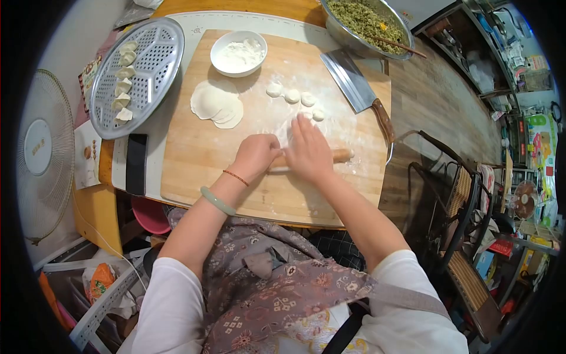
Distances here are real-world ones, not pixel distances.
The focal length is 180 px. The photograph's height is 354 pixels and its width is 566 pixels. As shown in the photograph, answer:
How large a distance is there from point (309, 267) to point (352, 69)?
2.077 ft

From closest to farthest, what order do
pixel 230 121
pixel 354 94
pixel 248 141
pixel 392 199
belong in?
pixel 248 141
pixel 230 121
pixel 354 94
pixel 392 199

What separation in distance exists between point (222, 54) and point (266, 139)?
0.251 metres

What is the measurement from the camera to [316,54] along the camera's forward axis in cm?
41.6

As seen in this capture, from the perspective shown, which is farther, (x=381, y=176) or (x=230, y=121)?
(x=381, y=176)

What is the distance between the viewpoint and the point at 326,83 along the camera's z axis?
1.411 ft

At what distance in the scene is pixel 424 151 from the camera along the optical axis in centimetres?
122.0

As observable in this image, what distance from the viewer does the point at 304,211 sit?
1.429ft

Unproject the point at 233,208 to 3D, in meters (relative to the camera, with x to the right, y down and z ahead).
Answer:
(-0.101, 0.058, 0.287)

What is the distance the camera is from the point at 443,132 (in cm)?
124.3

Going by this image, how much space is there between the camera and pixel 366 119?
461mm

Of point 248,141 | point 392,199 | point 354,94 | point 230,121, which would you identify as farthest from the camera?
point 392,199

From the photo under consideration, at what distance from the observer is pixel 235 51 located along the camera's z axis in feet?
1.174

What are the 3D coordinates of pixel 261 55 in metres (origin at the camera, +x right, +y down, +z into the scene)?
(-0.075, -0.273, 0.351)

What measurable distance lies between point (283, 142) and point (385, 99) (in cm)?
34.1

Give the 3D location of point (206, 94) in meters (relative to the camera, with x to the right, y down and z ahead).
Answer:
(-0.204, -0.185, 0.360)

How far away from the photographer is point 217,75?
37.2cm

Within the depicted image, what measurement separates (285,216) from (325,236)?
0.448ft

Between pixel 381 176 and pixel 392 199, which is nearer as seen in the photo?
pixel 381 176

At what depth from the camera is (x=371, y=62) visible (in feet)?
1.548

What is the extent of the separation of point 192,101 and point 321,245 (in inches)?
19.37

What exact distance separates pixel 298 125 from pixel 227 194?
0.206 meters
